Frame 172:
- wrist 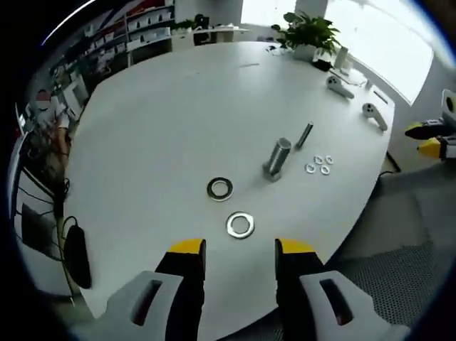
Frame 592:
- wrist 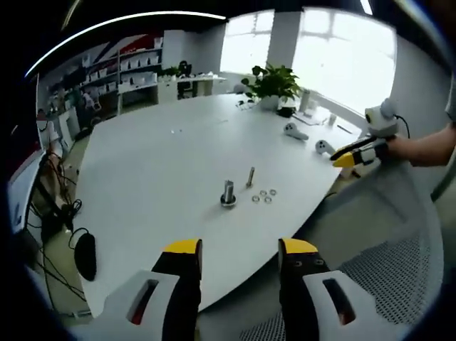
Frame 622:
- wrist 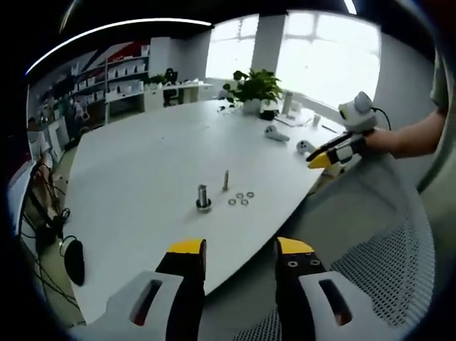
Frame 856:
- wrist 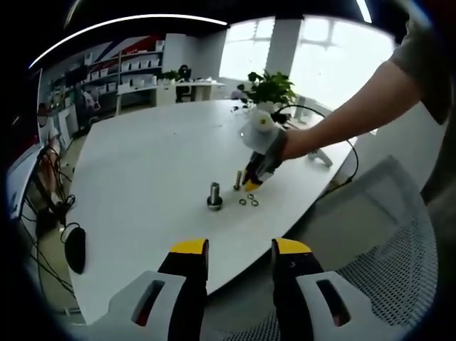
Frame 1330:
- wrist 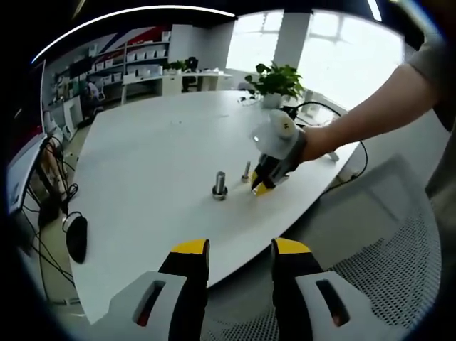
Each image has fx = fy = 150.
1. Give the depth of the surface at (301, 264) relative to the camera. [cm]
Around 7.0 centimetres.
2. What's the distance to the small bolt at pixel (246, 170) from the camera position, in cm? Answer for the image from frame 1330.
Around 38.5 centimetres.
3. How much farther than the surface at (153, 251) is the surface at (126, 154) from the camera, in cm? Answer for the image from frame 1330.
Around 18.5 centimetres.
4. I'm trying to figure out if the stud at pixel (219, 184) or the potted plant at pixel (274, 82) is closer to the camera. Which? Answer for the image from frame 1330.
The stud.
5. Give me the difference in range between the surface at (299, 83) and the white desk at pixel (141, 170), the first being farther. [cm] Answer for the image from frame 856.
Around 189.8 centimetres.
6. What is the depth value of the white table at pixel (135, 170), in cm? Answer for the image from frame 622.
Around 41.9 centimetres.
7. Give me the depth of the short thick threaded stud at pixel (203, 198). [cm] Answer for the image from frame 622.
Around 31.8 centimetres.
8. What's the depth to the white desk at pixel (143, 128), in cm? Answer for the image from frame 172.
Around 27.1 centimetres.
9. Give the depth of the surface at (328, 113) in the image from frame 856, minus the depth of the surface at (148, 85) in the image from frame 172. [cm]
170.3 centimetres.
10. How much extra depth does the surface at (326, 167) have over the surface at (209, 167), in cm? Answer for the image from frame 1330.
Around 11.3 centimetres.
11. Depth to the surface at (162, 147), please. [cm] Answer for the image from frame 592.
Around 50.6 centimetres.
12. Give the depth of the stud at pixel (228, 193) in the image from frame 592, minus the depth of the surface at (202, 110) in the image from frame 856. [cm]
-67.0 centimetres.
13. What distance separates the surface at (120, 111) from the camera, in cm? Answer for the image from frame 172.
Around 31.2 centimetres.
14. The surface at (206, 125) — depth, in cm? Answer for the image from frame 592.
Around 69.4 centimetres.
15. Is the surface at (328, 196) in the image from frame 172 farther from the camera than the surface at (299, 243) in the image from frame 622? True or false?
True.
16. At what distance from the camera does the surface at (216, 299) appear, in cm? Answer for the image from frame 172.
Around 13.2 centimetres.
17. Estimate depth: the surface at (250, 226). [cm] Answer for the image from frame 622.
Around 32.4 centimetres.
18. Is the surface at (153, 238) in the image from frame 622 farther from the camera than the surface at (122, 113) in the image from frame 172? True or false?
False.
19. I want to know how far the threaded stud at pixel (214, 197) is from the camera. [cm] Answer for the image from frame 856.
Around 32.4 centimetres.
